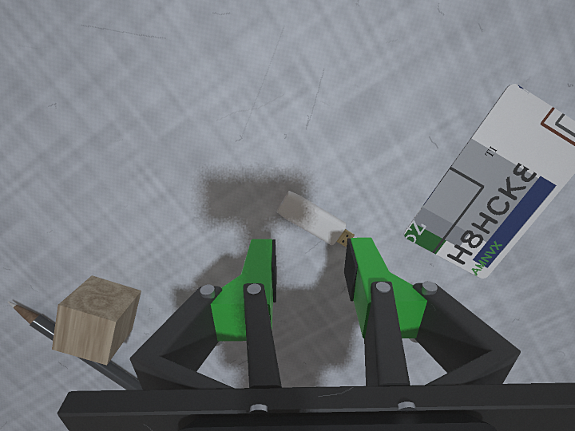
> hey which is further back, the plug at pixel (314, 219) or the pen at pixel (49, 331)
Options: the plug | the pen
the pen
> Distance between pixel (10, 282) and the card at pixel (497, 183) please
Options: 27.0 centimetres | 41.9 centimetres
27.0 centimetres
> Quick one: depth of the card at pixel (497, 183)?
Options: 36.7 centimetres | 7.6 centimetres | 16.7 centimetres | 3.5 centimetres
16.7 centimetres
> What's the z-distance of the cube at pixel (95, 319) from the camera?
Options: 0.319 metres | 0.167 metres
0.167 metres
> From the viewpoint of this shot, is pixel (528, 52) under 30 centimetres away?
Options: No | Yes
Yes
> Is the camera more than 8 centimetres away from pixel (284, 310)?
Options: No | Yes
Yes
